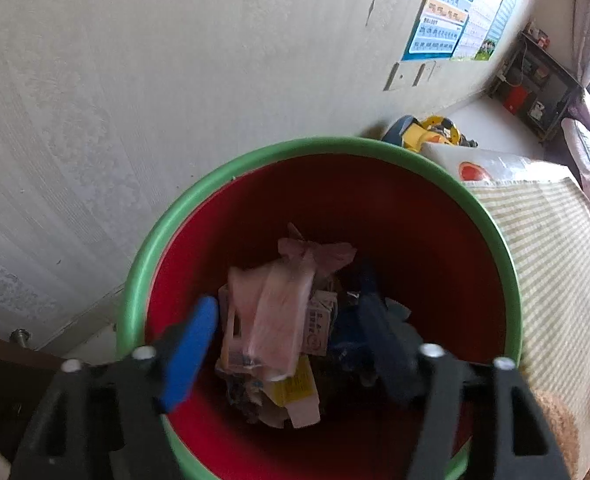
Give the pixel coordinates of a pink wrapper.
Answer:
(278, 305)

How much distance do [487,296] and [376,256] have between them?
0.118m

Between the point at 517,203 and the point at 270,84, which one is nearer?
the point at 517,203

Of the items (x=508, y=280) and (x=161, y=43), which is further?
(x=161, y=43)

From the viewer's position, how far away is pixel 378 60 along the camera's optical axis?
46.8 cm

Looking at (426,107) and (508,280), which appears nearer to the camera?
(508,280)

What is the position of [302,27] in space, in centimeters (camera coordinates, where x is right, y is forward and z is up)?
(1.3, 29.4, 30.0)

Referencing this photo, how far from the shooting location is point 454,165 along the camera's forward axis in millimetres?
243

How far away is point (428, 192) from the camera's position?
186mm

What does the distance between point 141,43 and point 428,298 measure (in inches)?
14.72

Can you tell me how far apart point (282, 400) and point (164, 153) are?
32.7cm

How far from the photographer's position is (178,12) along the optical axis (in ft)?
0.586

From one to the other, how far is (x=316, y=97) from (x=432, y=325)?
42.4 centimetres

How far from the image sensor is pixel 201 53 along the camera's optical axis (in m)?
0.241

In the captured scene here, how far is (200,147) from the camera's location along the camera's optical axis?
1.196 feet

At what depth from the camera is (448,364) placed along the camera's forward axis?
6.5cm

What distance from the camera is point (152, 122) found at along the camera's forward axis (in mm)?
272

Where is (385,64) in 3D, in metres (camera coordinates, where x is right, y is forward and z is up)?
(0.210, 0.493, 0.397)
